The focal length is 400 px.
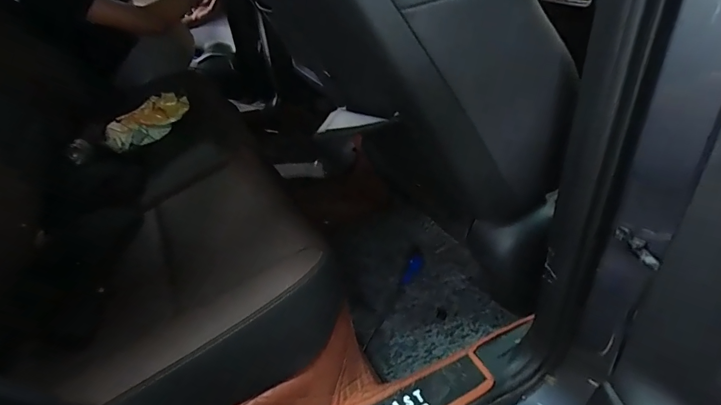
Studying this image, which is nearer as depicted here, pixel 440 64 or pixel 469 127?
pixel 440 64

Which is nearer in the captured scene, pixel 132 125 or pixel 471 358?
pixel 471 358

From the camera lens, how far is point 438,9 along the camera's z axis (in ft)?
1.38

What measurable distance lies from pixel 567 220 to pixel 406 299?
0.43m

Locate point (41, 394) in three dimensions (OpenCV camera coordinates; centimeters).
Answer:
(-33.3, 20.0, 41.1)

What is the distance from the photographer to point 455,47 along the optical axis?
1.457 feet

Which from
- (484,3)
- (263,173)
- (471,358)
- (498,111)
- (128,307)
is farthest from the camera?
(263,173)

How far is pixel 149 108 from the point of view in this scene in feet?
3.06

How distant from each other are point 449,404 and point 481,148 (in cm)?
37.2

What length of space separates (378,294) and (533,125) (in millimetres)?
478

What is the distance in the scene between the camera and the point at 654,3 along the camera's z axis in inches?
13.70

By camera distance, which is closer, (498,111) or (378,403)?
(498,111)

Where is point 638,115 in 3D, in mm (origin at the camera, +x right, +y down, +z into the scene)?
(272, -85, 405)

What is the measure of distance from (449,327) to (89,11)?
134.2cm

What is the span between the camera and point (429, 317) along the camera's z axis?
0.82 m

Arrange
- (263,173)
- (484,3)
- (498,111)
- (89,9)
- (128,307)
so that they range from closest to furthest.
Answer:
(484,3), (498,111), (128,307), (263,173), (89,9)

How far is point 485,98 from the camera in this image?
1.614 ft

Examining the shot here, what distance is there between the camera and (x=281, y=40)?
1509 mm

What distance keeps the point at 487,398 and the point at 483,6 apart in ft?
1.75

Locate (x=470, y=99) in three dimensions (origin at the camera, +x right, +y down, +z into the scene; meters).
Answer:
(0.130, -0.122, 0.483)

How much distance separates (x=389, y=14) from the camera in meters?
0.41

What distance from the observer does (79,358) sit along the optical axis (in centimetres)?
50.4

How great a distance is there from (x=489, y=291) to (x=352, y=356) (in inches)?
14.44
